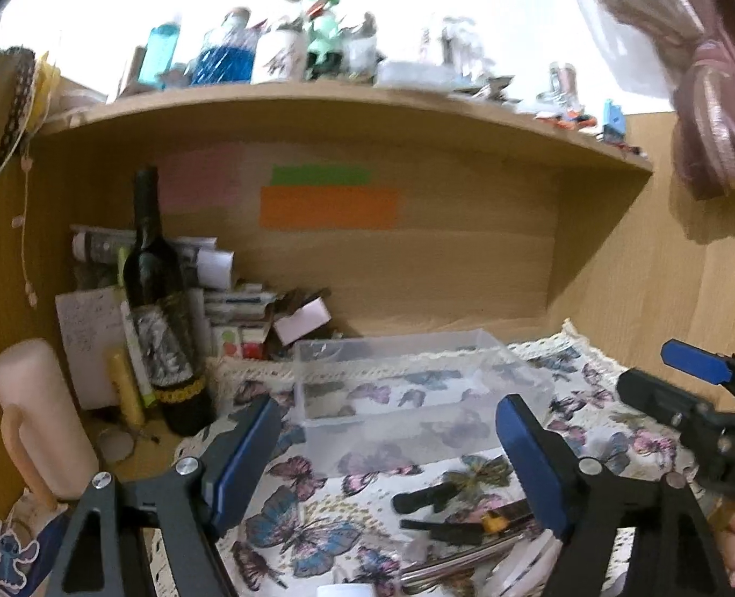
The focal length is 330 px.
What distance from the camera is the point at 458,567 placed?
6.89 inches

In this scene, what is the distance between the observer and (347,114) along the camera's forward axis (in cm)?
28.5

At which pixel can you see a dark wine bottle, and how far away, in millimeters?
(166,325), 280 millimeters

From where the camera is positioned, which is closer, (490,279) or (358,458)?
(358,458)

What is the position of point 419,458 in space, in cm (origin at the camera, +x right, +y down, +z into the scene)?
(4.9, 15.5, 29.0)

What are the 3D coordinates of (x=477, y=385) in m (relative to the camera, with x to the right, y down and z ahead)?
(0.155, 0.123, 0.439)

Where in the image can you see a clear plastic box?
[416, 389]

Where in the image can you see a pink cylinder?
(40,416)

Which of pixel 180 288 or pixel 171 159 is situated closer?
pixel 180 288

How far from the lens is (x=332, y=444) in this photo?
10.24 inches

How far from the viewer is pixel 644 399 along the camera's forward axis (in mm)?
106

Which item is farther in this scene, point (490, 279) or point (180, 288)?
point (490, 279)

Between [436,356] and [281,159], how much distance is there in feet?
1.192

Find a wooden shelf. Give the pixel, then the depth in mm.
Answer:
(335, 110), 270 mm

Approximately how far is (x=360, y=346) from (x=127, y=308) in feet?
0.957

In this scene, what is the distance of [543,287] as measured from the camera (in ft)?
1.912

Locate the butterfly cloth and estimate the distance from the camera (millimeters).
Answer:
(303, 529), 215 millimeters

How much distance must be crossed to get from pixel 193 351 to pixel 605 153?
523mm

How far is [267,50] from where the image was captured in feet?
0.763

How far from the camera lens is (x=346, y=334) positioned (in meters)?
0.531

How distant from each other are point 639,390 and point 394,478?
23.2 centimetres

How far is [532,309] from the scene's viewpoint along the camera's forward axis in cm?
59.2
